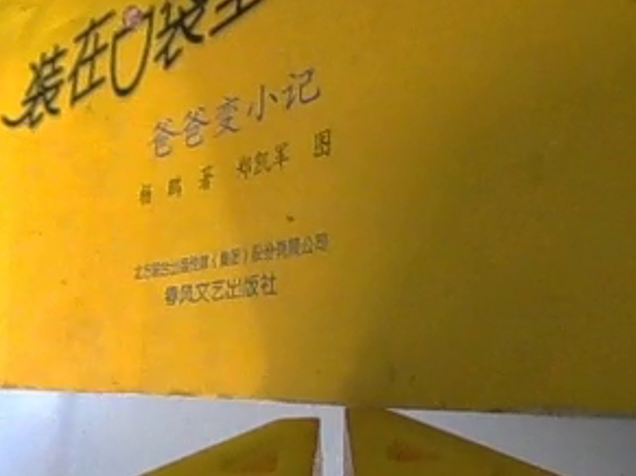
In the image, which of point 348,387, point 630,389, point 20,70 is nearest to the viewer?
point 630,389

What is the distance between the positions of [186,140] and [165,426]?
0.214 feet

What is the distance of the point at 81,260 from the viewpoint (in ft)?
0.454

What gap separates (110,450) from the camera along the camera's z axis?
0.557 feet

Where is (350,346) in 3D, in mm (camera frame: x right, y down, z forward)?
(4, 12, 100)

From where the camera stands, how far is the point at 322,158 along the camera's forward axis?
104mm

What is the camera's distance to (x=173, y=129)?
0.124 metres

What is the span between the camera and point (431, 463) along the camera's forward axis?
8.1 centimetres

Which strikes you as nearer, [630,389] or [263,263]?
[630,389]

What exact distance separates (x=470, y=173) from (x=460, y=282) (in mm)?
11

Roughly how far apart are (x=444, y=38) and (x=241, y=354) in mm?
48

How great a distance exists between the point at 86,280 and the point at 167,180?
0.025 m

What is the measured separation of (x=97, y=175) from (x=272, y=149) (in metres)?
0.040

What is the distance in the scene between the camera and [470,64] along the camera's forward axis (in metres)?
0.089

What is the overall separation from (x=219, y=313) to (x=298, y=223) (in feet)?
0.060

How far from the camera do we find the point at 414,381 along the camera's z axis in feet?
0.307

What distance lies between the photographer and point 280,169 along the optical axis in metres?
0.109

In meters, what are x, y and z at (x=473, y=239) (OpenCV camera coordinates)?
(0.016, 0.000, 0.089)

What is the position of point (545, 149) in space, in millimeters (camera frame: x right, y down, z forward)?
(22, -9, 83)

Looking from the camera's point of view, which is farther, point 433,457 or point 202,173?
point 202,173

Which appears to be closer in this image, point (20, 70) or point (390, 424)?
point (390, 424)

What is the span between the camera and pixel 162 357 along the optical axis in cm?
12.3

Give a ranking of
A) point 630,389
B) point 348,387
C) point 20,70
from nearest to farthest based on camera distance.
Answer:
point 630,389 → point 348,387 → point 20,70
